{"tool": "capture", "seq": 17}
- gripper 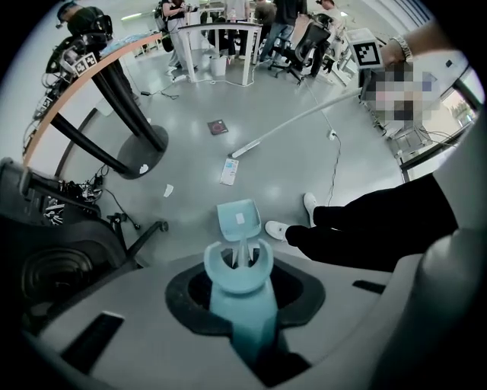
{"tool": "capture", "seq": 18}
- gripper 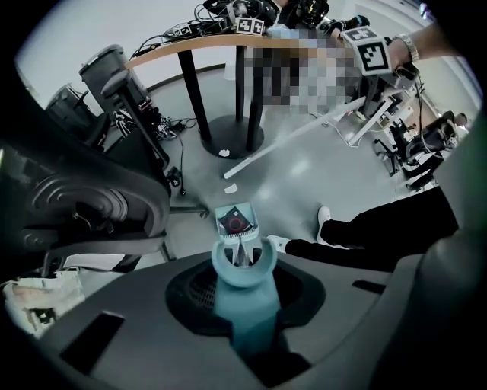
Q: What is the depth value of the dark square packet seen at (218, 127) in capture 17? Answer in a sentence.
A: The dark square packet seen at (218, 127) in capture 17 has a depth from the camera of 92.1 centimetres.
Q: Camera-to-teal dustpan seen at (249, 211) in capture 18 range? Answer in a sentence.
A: Looking through the camera, the teal dustpan seen at (249, 211) in capture 18 is about 76.2 centimetres away.
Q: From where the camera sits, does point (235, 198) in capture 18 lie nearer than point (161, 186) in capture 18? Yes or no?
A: No
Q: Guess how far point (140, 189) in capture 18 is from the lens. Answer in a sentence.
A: From the lens, point (140, 189) in capture 18 is about 22.6 centimetres away.
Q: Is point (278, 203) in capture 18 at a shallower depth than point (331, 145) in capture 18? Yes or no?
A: Yes
